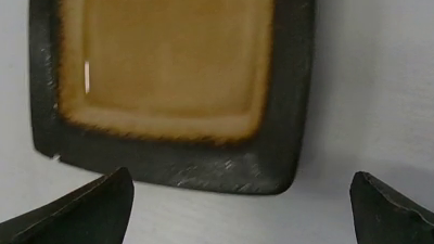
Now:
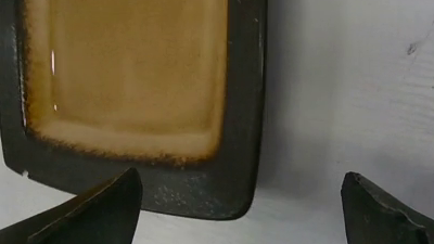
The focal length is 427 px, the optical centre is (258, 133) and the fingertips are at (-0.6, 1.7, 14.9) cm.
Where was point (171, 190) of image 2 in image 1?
[209, 169]
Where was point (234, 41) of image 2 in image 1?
[280, 27]
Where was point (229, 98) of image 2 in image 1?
[273, 80]
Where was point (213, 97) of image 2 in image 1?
[253, 81]
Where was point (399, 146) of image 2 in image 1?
out of view
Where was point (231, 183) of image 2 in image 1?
[274, 161]
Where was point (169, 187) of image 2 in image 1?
[206, 166]
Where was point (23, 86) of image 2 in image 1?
[55, 73]
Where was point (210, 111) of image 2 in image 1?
[250, 95]
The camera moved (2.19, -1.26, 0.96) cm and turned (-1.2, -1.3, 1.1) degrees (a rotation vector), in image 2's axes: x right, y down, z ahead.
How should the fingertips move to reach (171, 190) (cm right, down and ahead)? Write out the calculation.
In image 1: (209, 169)
Lens distortion: small
With the camera's turn undone = (209, 169) rotated by (1.2, 1.3, -1.1) degrees = (219, 161)
Disparity in x = 219 - 171 = 48 px
Pixels from centre = 219 - 258 = -39 px
Depth = (focal length * move right - pixels from centre * move ahead) / disparity = (427 * 2.19 - (-39) * 0.96) / 48 = (935.13 - (-37.44)) / 48 = 972.57 / 48 = 20.3 cm
Right of the camera = (x - centre x) * depth / focal length = (171 - 258) * 20.3 / 427 = -4.1 cm
Down from the camera = (y - centre y) * depth / focal length = (190 - 133) * 20.3 / 427 = 2.7 cm
Offset = (right, down, depth) - fingertips = (-4.1, 2.7, 20.3) - (-0.6, 1.7, 14.9) = (-3.5, 1.0, 5.4) cm
Between the fingers? no
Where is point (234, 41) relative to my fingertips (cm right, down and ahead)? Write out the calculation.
In image 1: (280, 27)
Lens distortion: small
With the camera's turn undone = (280, 27) rotated by (1.2, 1.3, -1.1) degrees = (288, 17)
Disparity in x = 288 - 234 = 54 px
Pixels from centre = 288 - 258 = 30 px
Depth = (focal length * move right - pixels from centre * move ahead) / disparity = (427 * 2.19 - 30 * 0.96) / 54 = (935.13 - 28.8) / 54 = 906.33 / 54 = 16.8 cm
Right of the camera = (x - centre x) * depth / focal length = (234 - 258) * 16.8 / 427 = -0.9 cm
Down from the camera = (y - centre y) * depth / focal length = (41 - 133) * 16.8 / 427 = -3.6 cm
Offset = (right, down, depth) - fingertips = (-0.9, -3.6, 16.8) - (-0.6, 1.7, 14.9) = (-0.3, -5.3, 1.9) cm
Between the fingers? no
